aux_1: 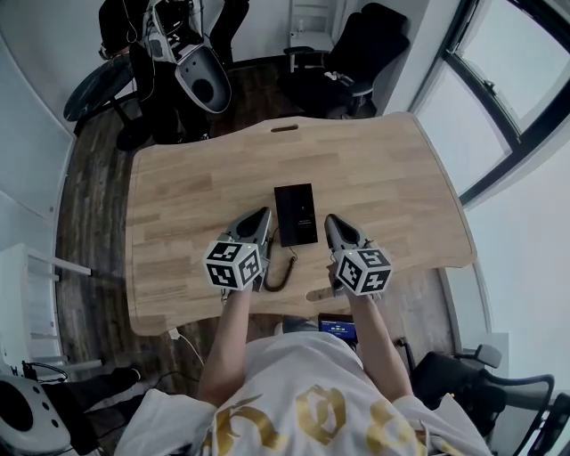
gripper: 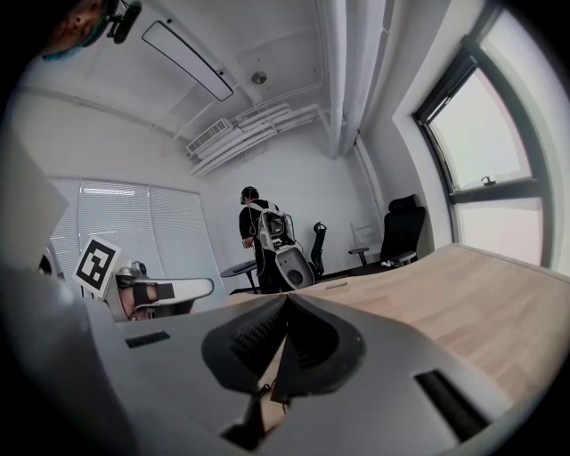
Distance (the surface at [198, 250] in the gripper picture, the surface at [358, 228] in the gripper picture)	2.9 meters.
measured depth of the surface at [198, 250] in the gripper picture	2.3 meters.
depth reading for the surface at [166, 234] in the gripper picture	1.8 meters.
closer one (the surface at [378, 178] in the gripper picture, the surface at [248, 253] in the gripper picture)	The surface at [378, 178] in the gripper picture.
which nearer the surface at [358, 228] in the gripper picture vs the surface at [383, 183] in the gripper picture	The surface at [383, 183] in the gripper picture.
